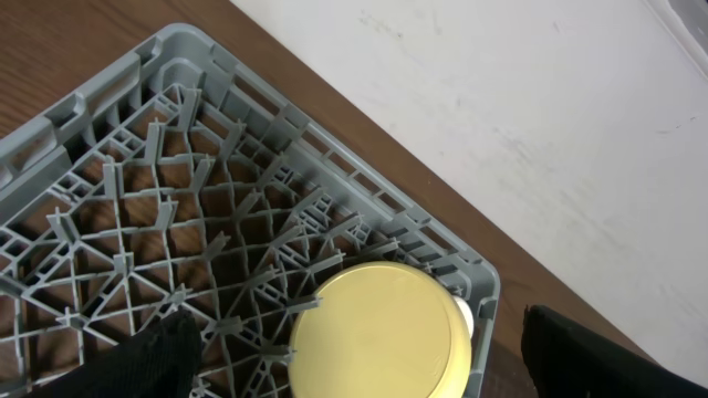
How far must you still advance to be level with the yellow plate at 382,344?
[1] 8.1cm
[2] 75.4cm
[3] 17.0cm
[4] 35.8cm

3

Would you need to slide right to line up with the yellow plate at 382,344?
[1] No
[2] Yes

2

